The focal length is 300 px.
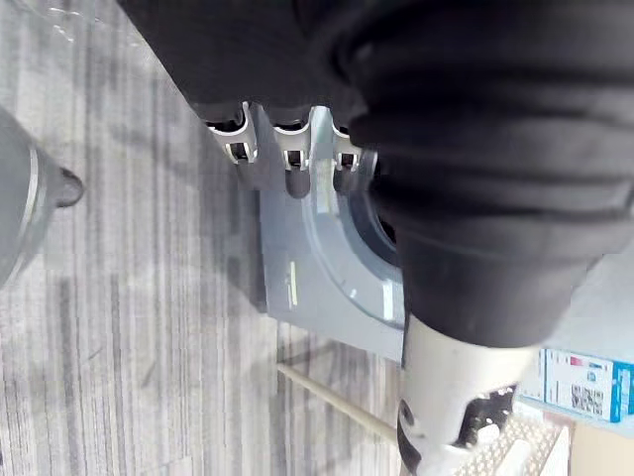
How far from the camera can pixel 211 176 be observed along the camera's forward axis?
25.64 inches

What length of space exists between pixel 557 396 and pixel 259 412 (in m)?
0.655

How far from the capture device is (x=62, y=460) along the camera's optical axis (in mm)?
504

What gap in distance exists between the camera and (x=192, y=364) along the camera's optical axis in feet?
2.107

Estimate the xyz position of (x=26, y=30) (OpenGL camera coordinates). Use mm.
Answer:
(-468, 339, -454)

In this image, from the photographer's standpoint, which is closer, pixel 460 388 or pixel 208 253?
pixel 460 388

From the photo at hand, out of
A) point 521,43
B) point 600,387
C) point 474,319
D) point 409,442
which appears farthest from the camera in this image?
point 600,387

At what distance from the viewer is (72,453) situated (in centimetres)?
51.2

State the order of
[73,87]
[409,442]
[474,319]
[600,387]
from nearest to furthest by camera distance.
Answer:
[474,319]
[409,442]
[600,387]
[73,87]

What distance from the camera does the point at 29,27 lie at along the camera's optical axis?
1.497 ft

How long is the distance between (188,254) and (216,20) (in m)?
0.622

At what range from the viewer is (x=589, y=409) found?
0.935ft

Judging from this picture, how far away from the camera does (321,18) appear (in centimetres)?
6.1

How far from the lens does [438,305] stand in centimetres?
6.8

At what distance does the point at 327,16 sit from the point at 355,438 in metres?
1.152

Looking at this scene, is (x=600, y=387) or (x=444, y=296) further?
(x=600, y=387)

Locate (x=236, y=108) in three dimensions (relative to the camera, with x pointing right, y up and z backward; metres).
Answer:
(-0.032, 0.050, -0.108)

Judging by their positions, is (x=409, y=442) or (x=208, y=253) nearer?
(x=409, y=442)

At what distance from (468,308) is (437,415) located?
4.5cm

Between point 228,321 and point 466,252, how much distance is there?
0.702m

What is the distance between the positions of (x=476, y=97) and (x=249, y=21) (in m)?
0.054

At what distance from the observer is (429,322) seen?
0.233ft

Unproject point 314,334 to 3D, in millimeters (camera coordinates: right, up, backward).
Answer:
(-30, -254, -863)
